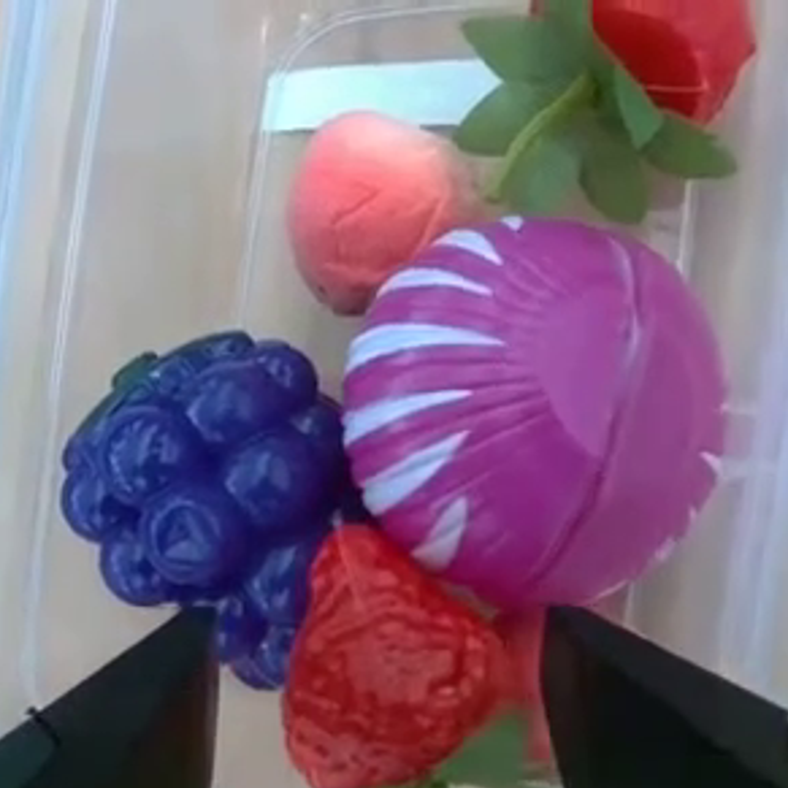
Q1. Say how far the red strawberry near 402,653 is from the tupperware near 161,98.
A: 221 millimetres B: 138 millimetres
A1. B: 138 millimetres

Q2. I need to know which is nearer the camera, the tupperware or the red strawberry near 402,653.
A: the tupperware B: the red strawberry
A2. B: the red strawberry

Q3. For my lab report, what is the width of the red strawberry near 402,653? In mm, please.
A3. 23 millimetres

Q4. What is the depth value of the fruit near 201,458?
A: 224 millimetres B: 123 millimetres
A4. B: 123 millimetres

